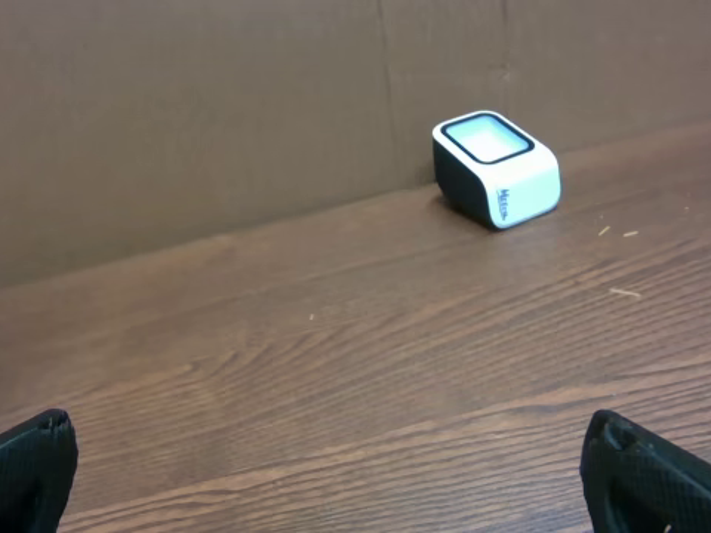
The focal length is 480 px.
<question>I'd like the distance from the camera to the spot at pixel (431,231).</question>
<answer>Approx. 0.531 m.</answer>
<question>Check whether the distance from the camera to the brown cardboard wall at (142,133) exceeds 0.87 m. True or false?</question>
<answer>False.</answer>
<question>What distance separates the spot at pixel (618,279) from the camera?</question>
<answer>Approx. 0.408 m.</answer>
